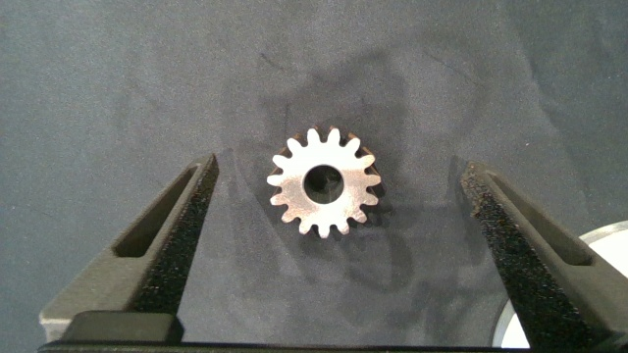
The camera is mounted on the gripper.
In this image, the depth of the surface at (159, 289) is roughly 3.1 in.
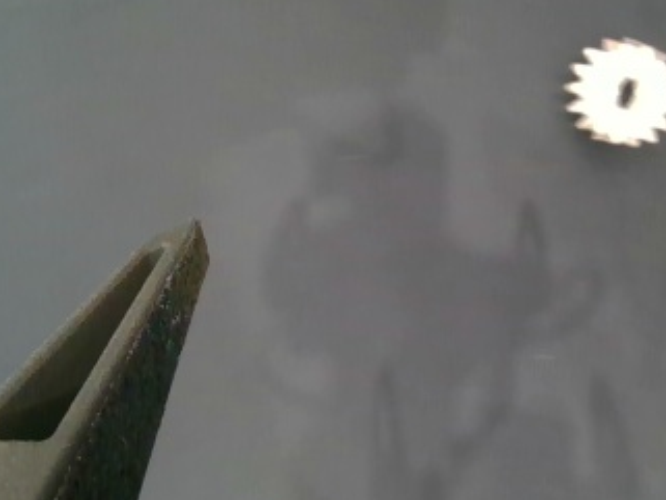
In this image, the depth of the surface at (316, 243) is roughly 12.4 in.
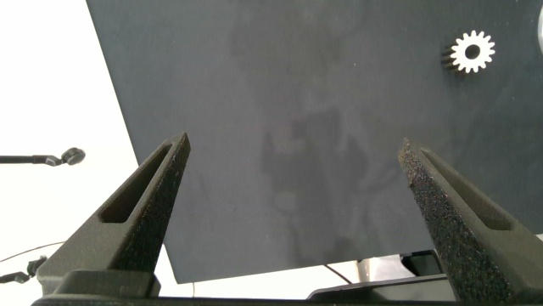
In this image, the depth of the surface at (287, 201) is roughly 14.8 in.
